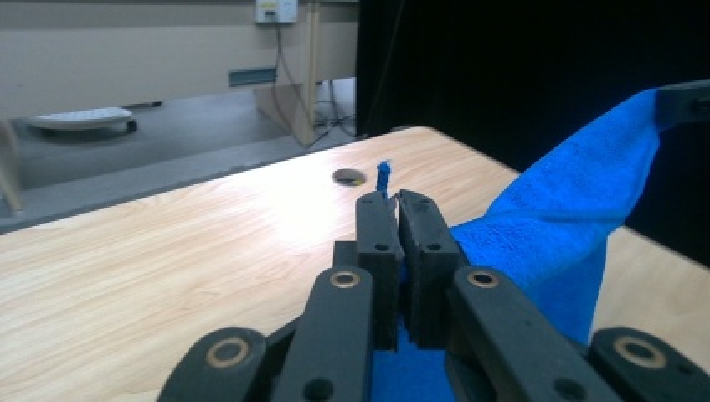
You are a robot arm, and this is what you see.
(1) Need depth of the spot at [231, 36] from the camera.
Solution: The spot at [231, 36] sits about 4.5ft away.
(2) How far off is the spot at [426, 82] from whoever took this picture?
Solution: Roughly 5.2ft.
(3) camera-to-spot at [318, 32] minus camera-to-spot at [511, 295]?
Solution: 4.9ft.
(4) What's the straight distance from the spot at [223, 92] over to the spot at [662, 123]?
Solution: The distance is about 4.8ft.
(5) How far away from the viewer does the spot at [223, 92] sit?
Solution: I'd say 4.8ft.
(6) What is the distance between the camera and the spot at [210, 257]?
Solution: Close to 1.2ft.
